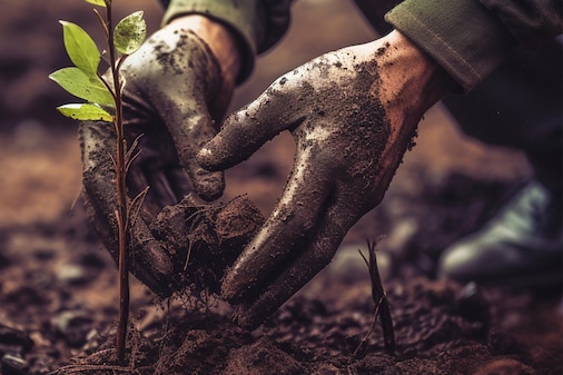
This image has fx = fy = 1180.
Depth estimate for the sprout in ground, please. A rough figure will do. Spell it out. Twenty-seven inches.
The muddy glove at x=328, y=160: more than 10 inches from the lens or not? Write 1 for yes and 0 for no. 1
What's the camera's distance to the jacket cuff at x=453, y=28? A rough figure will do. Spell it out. Twenty-eight inches.
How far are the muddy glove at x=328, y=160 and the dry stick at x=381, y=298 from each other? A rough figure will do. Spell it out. Four inches.
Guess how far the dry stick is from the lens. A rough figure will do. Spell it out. Thirty inches.
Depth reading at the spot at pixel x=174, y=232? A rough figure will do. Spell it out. Twenty-nine inches.
